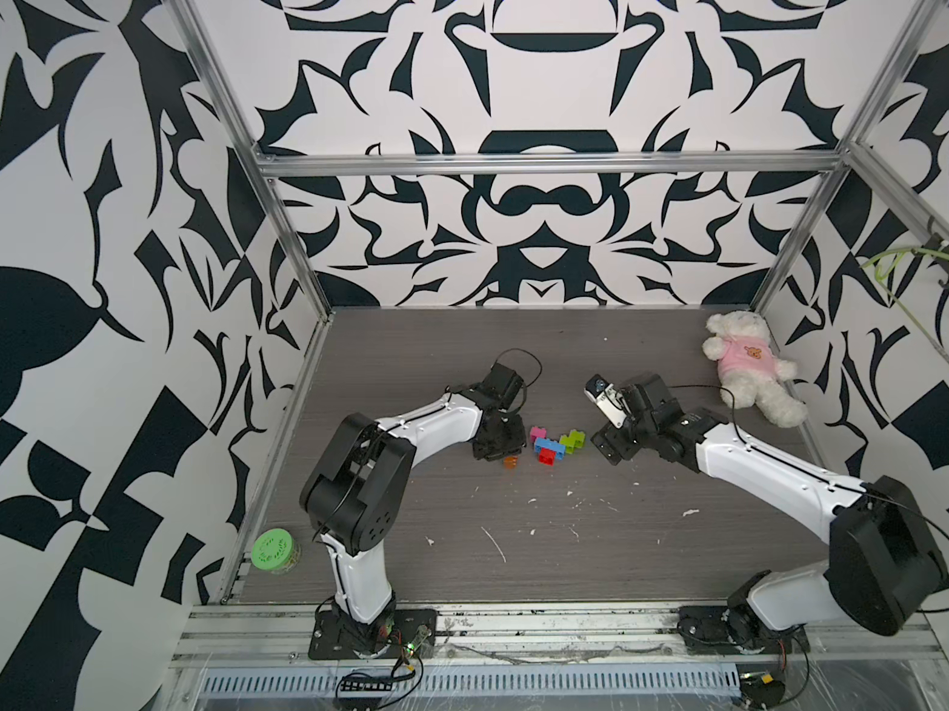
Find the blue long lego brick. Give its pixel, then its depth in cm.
(560, 449), 93.8 cm
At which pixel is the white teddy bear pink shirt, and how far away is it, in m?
(738, 342), 1.043 m
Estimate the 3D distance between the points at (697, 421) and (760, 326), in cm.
54.0
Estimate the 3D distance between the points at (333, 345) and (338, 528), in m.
0.78
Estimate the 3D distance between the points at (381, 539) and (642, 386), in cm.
40.1
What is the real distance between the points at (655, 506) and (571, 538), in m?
0.18
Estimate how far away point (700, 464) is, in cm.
60.6
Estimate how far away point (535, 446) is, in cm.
94.2
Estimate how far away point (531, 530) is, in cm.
86.4
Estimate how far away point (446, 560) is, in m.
0.85
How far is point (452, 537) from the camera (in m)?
0.86
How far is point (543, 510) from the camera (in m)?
0.89
